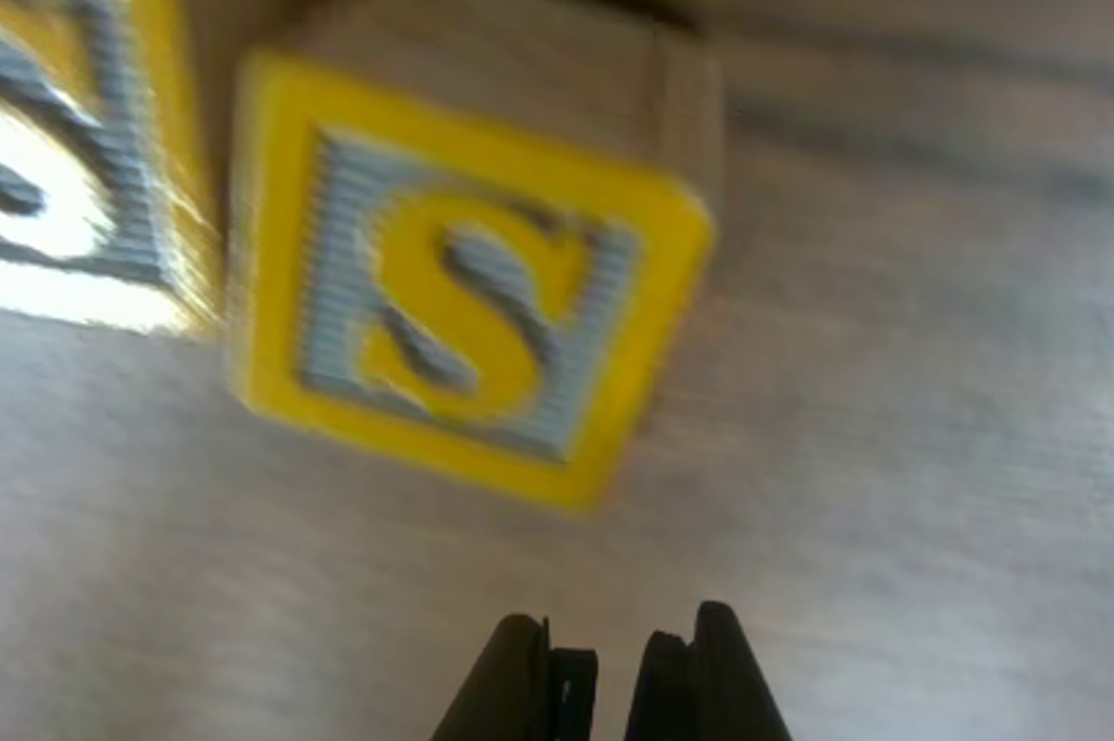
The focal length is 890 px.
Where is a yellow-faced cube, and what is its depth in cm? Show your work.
Position in the image: (484, 122)
Endpoints: (241, 151), (688, 291)
Size in the image = sqrt((688 - 241)^2 + (291 - 151)^2) = 468 px
True size ≈ 3.2 cm
Depth = focal length * true size / size in the image = 890 * 3.2 / 468 = 6.1 cm
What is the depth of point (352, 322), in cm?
6.6
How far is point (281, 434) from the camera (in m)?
0.118
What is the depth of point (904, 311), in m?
0.093
